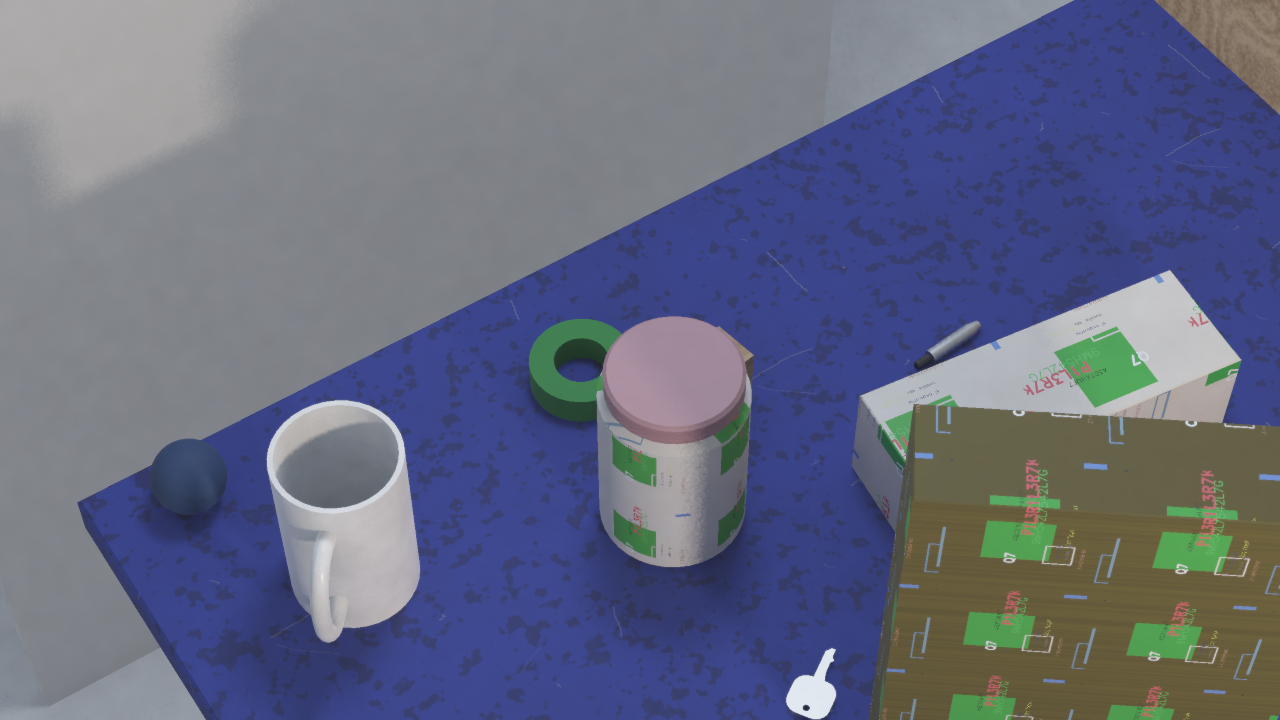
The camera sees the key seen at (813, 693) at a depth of 136 cm.
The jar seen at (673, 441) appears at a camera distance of 131 cm.
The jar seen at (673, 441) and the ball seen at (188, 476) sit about 28 cm from each other.
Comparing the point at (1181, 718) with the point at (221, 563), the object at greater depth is the point at (221, 563).
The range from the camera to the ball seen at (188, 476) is 140 cm.
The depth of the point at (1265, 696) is 119 cm.
